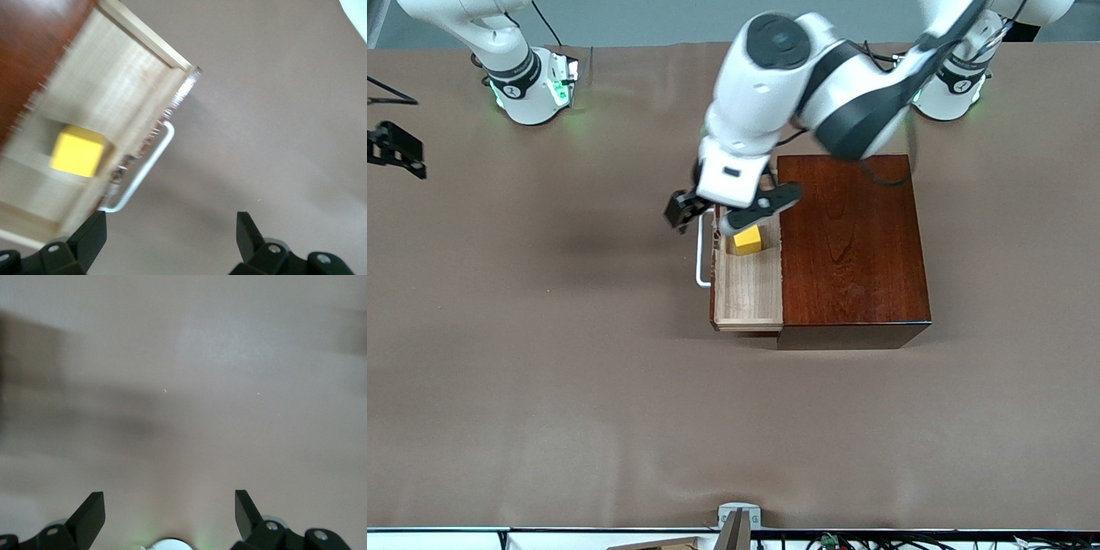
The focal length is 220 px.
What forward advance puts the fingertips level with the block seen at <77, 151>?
About 155 millimeters

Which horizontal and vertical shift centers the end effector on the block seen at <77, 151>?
Left: 144 millimeters, up: 32 millimeters

